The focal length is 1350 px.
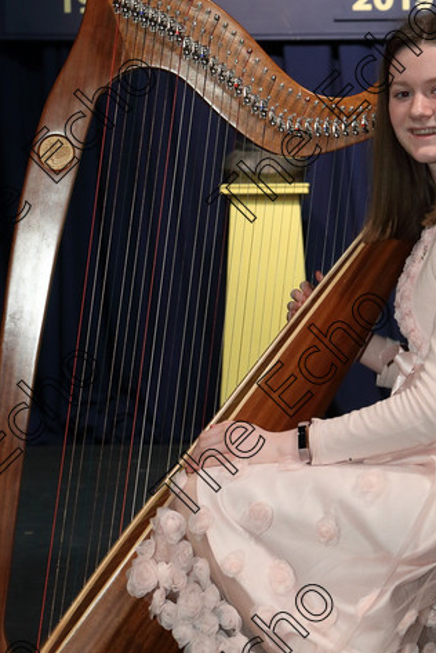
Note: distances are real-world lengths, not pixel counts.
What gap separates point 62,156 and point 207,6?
14.5 inches

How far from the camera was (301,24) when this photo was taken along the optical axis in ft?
17.0

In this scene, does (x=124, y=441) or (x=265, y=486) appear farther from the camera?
(x=124, y=441)

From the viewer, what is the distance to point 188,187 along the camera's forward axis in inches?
209

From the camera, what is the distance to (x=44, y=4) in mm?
5245

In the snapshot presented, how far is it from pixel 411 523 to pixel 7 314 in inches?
26.4

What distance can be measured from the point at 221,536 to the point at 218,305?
343 cm

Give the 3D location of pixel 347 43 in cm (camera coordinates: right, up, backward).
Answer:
(50, 110, -526)

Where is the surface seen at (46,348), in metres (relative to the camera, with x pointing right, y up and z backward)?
(-0.68, -0.09, -5.38)

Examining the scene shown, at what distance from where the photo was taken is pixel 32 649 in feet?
8.63

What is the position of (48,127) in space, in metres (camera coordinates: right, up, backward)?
(-0.25, 0.30, -2.04)

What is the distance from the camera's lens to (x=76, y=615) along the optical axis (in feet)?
6.81

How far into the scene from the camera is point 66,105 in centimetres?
204

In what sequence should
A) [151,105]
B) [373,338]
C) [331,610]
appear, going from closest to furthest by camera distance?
[331,610] → [373,338] → [151,105]

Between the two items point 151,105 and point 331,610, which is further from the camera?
point 151,105

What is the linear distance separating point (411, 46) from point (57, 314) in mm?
3477

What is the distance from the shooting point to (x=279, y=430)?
86.7 inches

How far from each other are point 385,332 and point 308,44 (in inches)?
45.9

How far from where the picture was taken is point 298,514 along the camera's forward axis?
6.48 feet

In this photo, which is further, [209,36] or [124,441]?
[124,441]

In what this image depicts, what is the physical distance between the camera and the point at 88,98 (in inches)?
80.9

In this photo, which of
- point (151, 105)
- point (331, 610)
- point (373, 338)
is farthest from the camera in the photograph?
point (151, 105)

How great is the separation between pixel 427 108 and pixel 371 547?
67 cm
